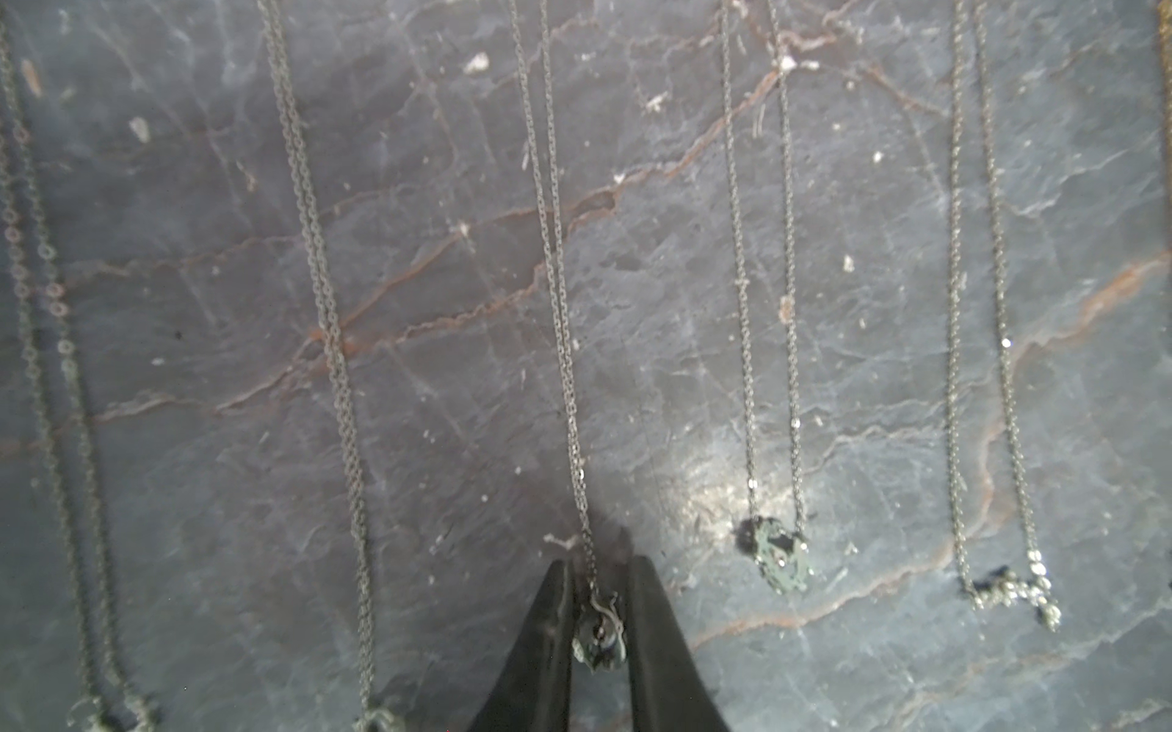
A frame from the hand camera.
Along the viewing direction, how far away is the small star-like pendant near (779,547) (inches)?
4.0 inches
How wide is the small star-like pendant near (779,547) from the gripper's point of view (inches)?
0.5 inches
